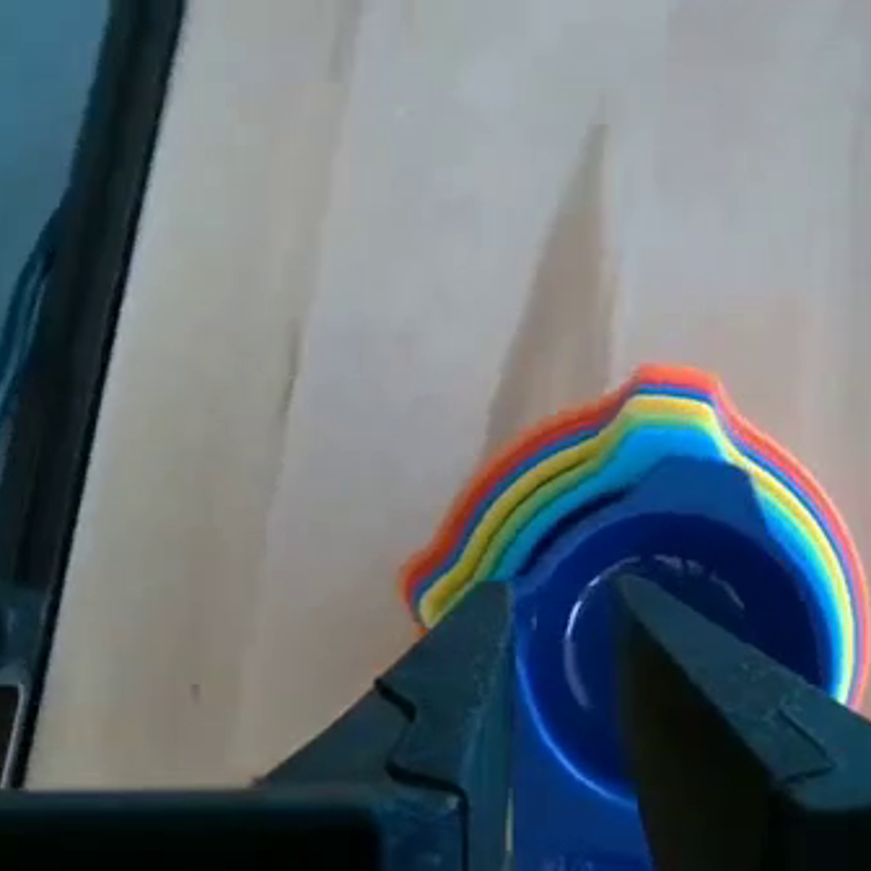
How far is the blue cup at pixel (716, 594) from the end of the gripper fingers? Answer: 5 centimetres
